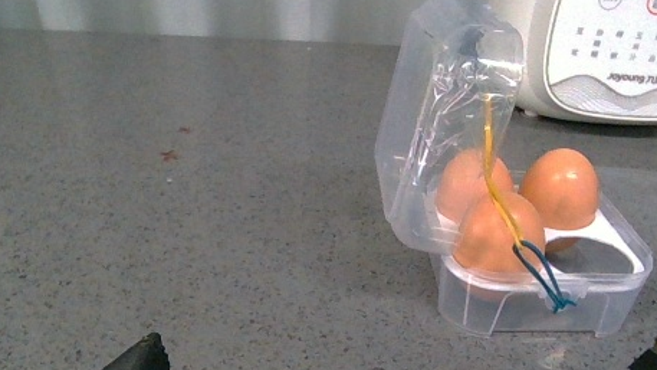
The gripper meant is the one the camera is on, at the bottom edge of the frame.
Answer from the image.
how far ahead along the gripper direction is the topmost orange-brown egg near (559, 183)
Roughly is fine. 18 cm
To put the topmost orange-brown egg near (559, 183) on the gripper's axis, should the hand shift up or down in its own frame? Down
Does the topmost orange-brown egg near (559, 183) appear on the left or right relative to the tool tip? Right
